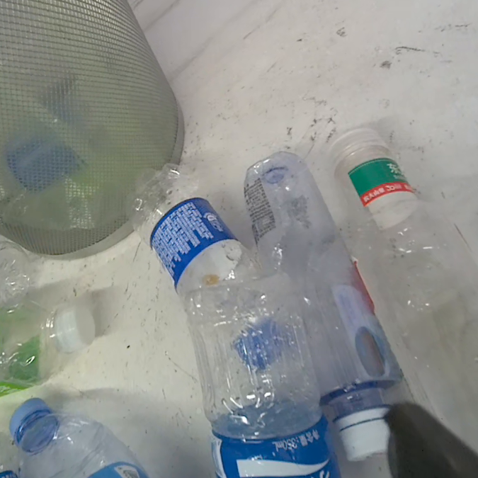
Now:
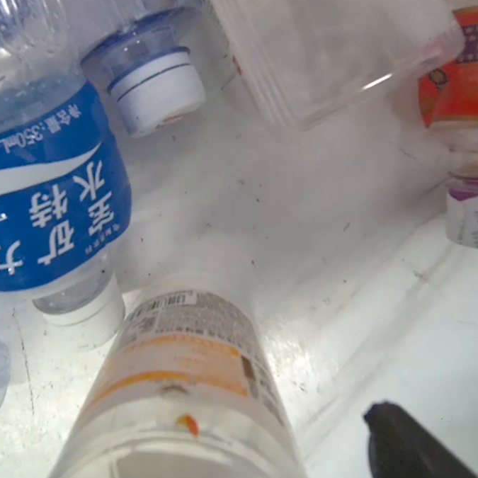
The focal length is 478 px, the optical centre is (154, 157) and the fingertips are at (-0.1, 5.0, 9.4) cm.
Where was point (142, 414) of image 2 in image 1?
out of view
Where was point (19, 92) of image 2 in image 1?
[287, 416]
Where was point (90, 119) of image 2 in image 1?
[324, 441]
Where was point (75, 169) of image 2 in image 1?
[312, 473]
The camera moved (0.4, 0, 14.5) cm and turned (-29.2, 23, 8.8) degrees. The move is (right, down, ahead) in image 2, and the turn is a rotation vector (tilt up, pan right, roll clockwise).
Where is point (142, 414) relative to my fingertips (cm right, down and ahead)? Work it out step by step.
In image 1: out of view, so can't triangulate
Depth ≈ 9.3 cm
Right of the camera ≈ -0.2 cm
Down from the camera ≈ 4.7 cm
Offset = (right, down, depth) − fingertips = (-0.2, 4.7, 9.3) − (-0.1, 5.0, 9.4) = (-0.1, -0.3, -0.1) cm
Would closing now pinch that exact spot? yes
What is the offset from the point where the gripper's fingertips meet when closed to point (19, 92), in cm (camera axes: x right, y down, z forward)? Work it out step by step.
In image 1: (287, 416)
Lens distortion: small
Corrected for the turn = (287, 416) rotated by (29.2, -23, -8.8) degrees = (99, 140)
Shift in x = 99 − 19 = 80 px
Pixels from centre = 99 − 154 = -55 px
Depth = (focal length × move right − pixels from centre × move ahead) ÷ shift = (478 × 0.4 − (-55) × 14.5) ÷ 80 = (191.2 − (-797.5)) ÷ 80 = 988.7 ÷ 80 = 12.4 cm
Right of the camera = (x − centre x) × depth ÷ focal length = (19 − 154) × 12.4 ÷ 478 = -3.5 cm
Down from the camera = (y − centre y) × depth ÷ focal length = (92 − 157) × 12.4 ÷ 478 = -1.7 cm
Offset = (right, down, depth) − fingertips = (-3.5, -1.7, 12.4) − (-0.1, 5.0, 9.4) = (-3.4, -6.7, 3.0) cm
Would closing now pinch that exact spot? no
